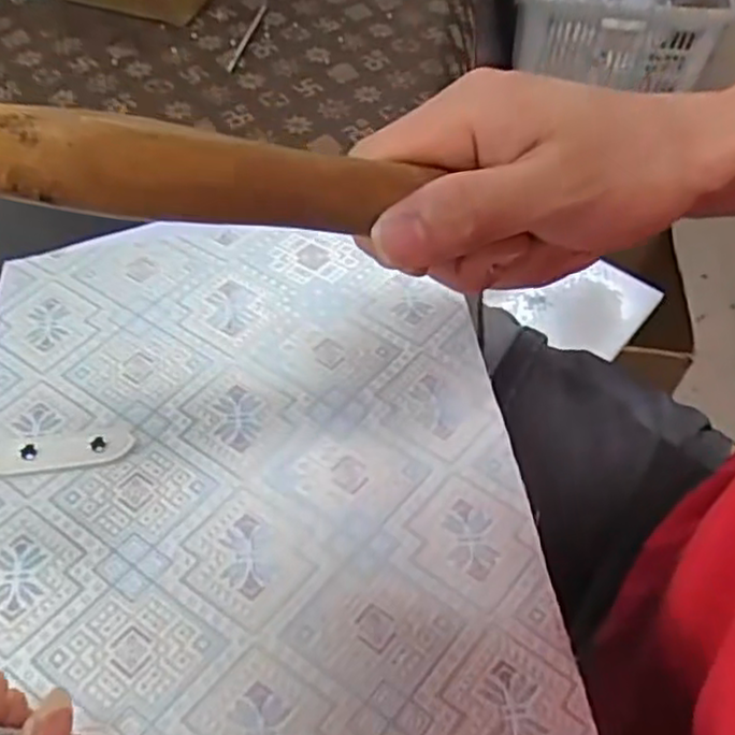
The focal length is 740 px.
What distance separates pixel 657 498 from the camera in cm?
51.3

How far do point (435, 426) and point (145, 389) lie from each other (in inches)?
5.96

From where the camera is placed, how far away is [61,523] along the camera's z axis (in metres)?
0.339

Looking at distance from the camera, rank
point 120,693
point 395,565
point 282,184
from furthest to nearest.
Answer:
point 395,565 > point 120,693 > point 282,184

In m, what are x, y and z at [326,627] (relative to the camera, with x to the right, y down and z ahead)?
(-0.018, 0.110, 0.321)

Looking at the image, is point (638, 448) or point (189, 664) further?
point (638, 448)

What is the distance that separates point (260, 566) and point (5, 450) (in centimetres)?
14.1

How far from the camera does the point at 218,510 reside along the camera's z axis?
34.6cm

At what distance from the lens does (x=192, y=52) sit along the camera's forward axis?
1.908 feet

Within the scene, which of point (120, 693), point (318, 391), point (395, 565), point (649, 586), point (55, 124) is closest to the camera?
point (55, 124)

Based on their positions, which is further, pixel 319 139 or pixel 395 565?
pixel 319 139

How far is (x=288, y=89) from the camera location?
56.3 centimetres

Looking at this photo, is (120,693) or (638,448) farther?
(638,448)

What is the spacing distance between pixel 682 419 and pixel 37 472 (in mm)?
425

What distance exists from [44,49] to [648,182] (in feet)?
1.712

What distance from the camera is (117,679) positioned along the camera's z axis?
0.303m

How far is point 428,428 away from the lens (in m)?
0.382

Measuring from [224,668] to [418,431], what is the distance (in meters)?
0.144

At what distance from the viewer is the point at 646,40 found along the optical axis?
1.513 metres

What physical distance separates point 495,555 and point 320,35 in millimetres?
452

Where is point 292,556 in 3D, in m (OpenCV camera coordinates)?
(-0.034, 0.084, 0.336)

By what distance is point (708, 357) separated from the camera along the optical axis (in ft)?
4.156

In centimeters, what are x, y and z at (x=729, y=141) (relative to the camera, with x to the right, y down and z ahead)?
(12.8, -8.0, 26.6)
